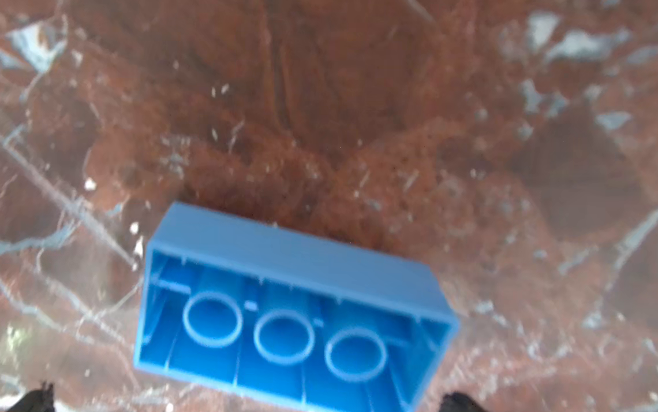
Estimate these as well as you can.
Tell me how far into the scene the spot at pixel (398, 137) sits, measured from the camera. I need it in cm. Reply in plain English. Along the camera's viewing axis, the spot at pixel (398, 137) is 9.5 centimeters out.
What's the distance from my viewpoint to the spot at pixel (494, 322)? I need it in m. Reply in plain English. From where the picture was taken, the spot at pixel (494, 322) is about 0.119 meters away.
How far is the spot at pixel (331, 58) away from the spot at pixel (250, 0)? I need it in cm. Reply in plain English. The distance of the spot at pixel (331, 58) from the spot at pixel (250, 0) is about 2.1 centimeters.
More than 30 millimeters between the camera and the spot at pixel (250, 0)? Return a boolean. true
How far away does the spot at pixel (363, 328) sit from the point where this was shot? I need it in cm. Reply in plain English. Along the camera's viewing axis, the spot at pixel (363, 328) is 8.7 centimeters out.
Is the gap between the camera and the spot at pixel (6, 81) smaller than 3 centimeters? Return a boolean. false
